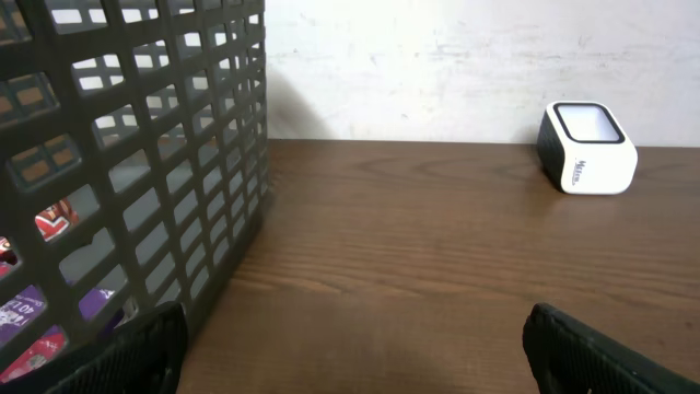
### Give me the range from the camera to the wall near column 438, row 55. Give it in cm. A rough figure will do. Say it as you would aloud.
fifty-two centimetres

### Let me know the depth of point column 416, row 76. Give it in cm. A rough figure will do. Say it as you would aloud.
fifty-four centimetres

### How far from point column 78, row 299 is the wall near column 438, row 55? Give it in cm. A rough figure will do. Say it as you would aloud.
fifty-one centimetres

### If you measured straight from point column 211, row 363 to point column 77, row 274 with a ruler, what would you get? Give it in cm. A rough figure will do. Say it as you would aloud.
fourteen centimetres

